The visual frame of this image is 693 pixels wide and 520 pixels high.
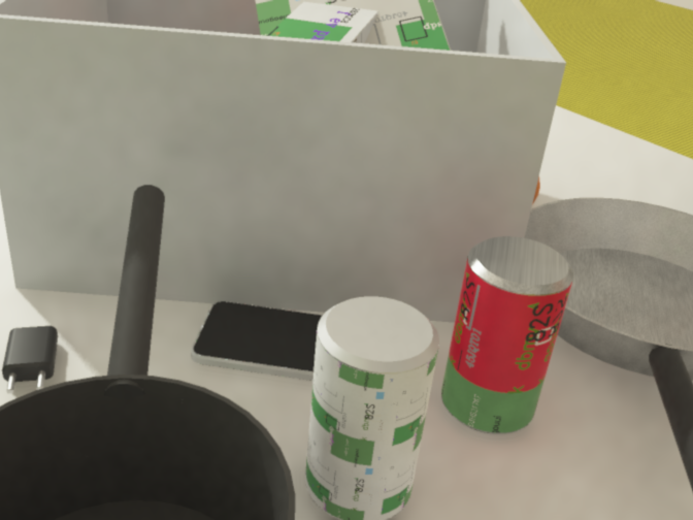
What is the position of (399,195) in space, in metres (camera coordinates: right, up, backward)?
(0.039, 0.048, -0.580)

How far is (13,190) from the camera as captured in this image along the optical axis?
1.902ft

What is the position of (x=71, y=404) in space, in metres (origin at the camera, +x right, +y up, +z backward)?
(-0.145, -0.076, -0.405)

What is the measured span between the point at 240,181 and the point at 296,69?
9.5cm

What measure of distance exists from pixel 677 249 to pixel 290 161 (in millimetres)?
402

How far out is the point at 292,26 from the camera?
62.7cm

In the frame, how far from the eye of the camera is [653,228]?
29.75 inches

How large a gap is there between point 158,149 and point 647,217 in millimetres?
470

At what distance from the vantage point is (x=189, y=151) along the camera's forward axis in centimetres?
56.2

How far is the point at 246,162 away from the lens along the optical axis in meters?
0.567

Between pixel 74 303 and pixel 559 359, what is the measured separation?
385mm

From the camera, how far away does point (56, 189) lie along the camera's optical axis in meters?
0.579

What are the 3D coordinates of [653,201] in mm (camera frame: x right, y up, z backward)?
(338, 64, -869)

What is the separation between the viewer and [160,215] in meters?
0.516

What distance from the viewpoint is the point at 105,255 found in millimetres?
609

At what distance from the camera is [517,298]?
1.544 ft

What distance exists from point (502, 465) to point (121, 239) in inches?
12.93
